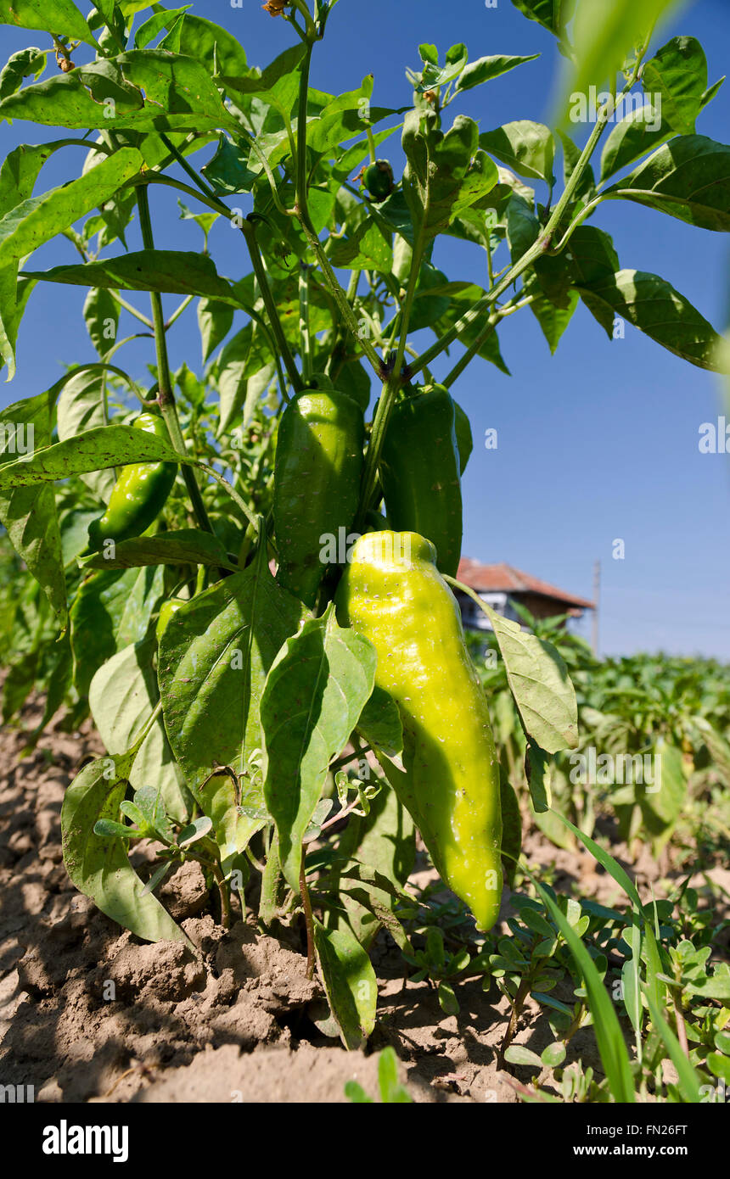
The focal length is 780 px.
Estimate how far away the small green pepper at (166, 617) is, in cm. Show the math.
Endpoints: (186, 601), (157, 642)
Physical size ≈ 2.3 cm
Apparent size = √((186 - 157)² + (642 - 601)²) = 50 px
Distance from the camera = focal length × physical size / apparent size = 780 × 2.3 / 50 = 35.9 cm
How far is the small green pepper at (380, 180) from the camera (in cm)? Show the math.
Endpoints: (379, 159), (379, 202)
Physical size ≈ 2.1 cm
Apparent size = 202 - 159 = 43 px
Distance from the camera = focal length × physical size / apparent size = 780 × 2.1 / 43 = 38.1 cm
